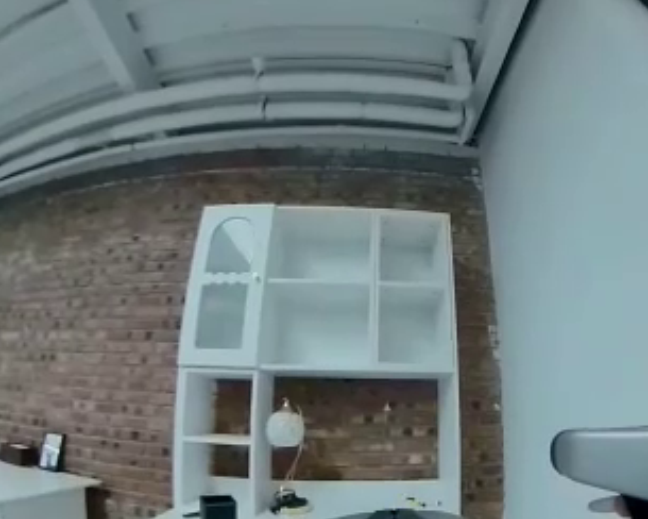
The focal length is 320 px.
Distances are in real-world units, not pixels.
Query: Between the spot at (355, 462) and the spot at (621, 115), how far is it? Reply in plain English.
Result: The distance from the spot at (621, 115) to the spot at (355, 462) is 153.1cm.
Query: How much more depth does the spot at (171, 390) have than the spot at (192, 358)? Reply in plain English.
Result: From the viewpoint, the spot at (171, 390) is farther than the spot at (192, 358) by approximately 27.0cm.
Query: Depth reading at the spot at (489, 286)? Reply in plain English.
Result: The spot at (489, 286) is at a depth of 144.4cm.
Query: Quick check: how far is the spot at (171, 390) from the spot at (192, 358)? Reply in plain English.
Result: The distance of the spot at (171, 390) from the spot at (192, 358) is about 43.2cm.
